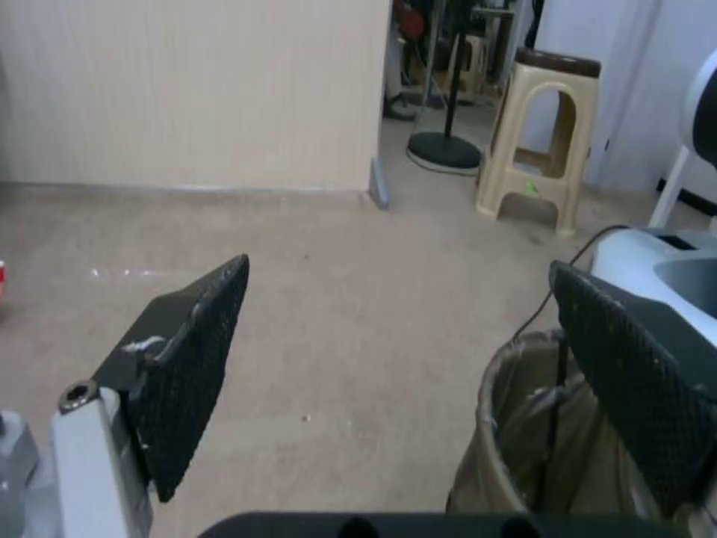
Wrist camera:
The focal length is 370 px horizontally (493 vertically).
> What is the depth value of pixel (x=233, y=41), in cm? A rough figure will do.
110 cm
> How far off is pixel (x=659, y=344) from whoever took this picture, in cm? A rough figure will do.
8 cm
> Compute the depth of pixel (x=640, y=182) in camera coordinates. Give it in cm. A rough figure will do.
177 cm
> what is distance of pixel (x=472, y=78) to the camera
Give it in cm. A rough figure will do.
319 cm
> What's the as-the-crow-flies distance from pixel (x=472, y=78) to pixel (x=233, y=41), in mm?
2625 mm
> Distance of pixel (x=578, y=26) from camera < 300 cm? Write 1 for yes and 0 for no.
1
